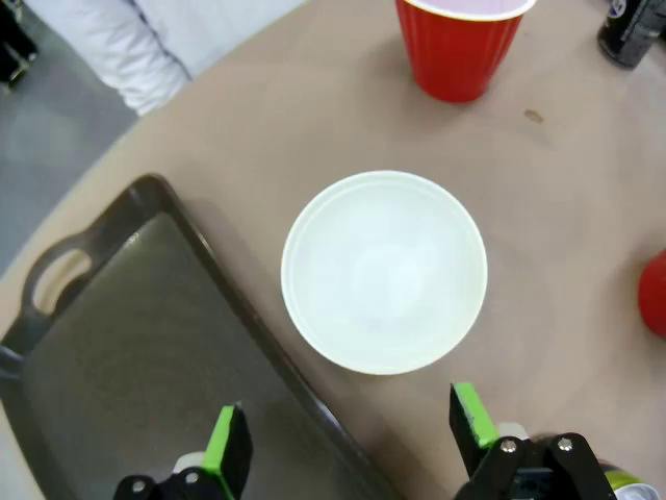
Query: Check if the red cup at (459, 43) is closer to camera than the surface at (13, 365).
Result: Yep
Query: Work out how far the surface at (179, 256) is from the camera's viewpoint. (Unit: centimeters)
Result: 25.5 centimetres
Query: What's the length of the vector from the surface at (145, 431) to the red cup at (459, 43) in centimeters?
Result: 33.1 centimetres
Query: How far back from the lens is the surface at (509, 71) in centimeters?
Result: 27.4 centimetres
